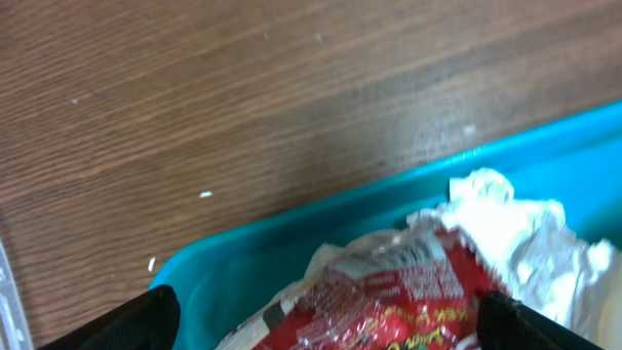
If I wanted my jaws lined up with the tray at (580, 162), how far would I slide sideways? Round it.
Right 0.11 m.
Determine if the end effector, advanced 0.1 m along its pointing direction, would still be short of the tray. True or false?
False.
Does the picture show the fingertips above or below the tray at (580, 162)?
Below.
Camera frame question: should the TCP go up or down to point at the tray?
Up.
